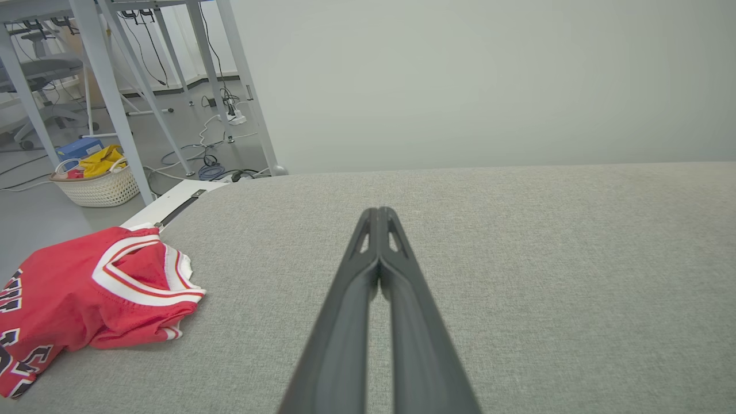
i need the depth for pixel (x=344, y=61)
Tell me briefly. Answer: Looks like 58.3 cm.
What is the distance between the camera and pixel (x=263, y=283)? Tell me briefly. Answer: Maybe 28.9 cm.
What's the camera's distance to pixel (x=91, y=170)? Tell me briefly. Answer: It's roughly 109.2 cm from the lens.
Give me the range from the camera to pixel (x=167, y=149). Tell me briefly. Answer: It's about 156.8 cm away.
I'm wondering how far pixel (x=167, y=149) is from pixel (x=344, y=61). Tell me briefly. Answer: About 146.6 cm, straight-line.
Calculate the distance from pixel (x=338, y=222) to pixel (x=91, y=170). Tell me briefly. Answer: It's about 131.3 cm.
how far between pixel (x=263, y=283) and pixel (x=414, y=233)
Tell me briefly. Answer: I get 17.3 cm.
